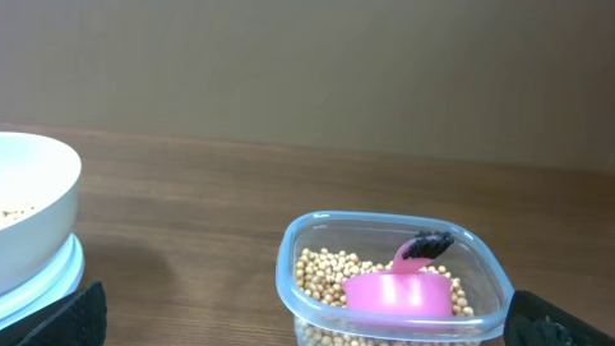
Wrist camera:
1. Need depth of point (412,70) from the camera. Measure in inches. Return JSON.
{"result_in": 23.1}
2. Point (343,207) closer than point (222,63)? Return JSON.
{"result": true}
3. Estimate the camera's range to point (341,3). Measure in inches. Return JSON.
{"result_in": 21.4}
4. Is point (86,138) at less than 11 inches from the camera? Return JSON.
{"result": false}
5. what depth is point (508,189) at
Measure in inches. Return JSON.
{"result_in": 22.7}
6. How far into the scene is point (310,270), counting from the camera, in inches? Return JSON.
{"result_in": 12.7}
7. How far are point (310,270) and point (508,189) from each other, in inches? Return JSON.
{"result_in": 15.0}
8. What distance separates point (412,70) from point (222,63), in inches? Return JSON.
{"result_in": 10.7}
